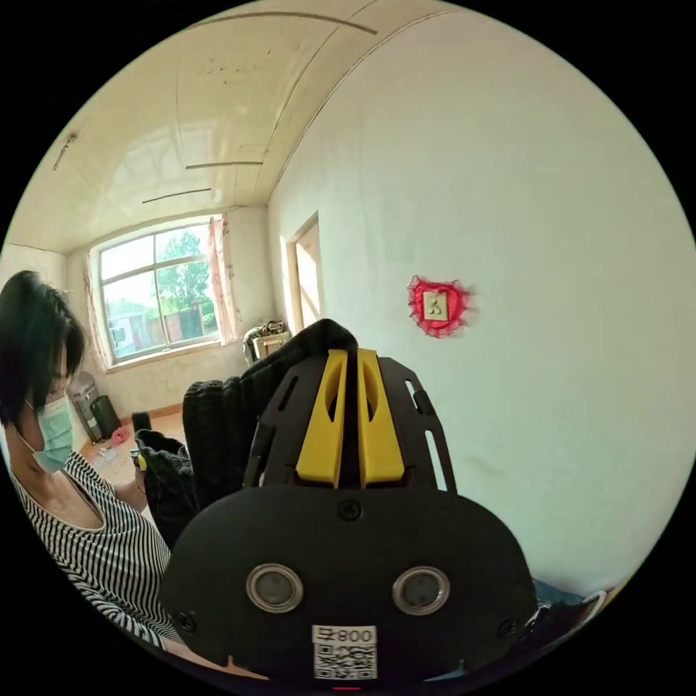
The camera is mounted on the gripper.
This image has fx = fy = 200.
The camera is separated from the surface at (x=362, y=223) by 98.7 cm.
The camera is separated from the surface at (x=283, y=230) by 233.8 cm.
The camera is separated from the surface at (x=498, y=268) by 48.5 cm.
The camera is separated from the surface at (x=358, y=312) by 121.1 cm.
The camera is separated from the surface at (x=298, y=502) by 4.6 cm.
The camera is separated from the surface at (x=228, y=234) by 274.5 cm.
